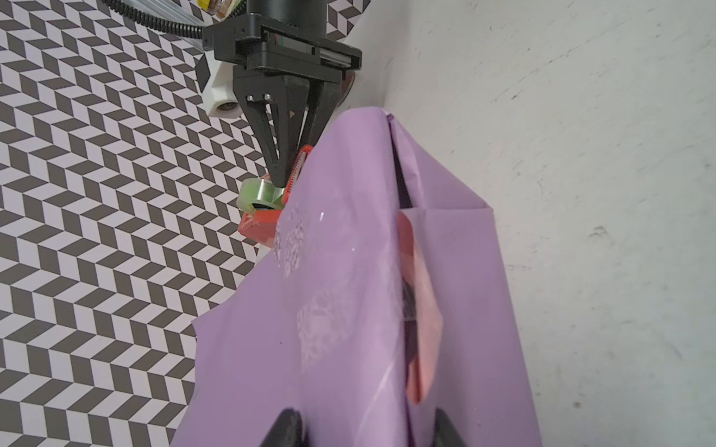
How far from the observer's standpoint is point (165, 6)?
646mm

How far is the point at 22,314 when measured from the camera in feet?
1.323

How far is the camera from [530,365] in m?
0.136

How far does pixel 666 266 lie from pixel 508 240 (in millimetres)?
58

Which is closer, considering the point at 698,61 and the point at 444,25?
the point at 698,61

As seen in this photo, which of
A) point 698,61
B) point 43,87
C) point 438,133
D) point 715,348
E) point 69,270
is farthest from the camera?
point 43,87

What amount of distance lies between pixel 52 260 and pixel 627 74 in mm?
569

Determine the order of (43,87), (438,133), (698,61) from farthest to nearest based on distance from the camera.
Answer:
(43,87) > (438,133) > (698,61)

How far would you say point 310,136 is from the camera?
27.2 centimetres

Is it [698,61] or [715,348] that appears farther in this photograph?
[698,61]

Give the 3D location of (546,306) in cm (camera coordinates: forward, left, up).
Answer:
(13.9, -7.0, -2.9)

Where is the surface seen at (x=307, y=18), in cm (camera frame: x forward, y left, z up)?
(25.3, 3.5, 13.6)

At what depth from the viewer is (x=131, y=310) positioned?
0.464m

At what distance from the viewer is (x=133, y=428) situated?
42.1 centimetres

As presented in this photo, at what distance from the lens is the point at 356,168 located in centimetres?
11.1

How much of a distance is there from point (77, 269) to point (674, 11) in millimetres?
576

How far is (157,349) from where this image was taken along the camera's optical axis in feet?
1.520

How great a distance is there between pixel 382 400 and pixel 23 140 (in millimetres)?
599

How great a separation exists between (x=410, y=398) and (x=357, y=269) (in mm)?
32

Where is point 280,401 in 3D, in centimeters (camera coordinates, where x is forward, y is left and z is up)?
(12.3, 2.6, -5.5)

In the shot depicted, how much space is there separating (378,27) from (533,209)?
35.5 cm

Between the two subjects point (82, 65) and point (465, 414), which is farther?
point (82, 65)

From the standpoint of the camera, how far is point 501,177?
0.592 ft
